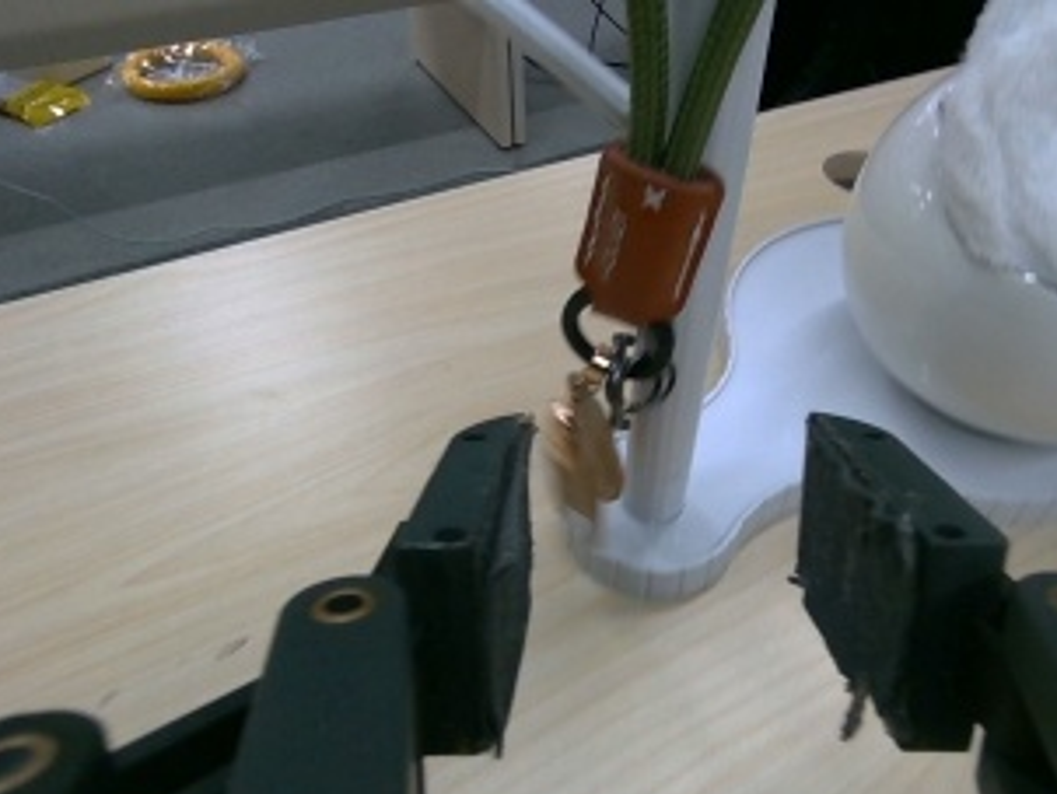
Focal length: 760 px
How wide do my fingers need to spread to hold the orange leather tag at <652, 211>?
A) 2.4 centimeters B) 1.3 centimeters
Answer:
A)
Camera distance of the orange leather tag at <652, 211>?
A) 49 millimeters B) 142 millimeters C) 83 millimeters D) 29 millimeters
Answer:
B)
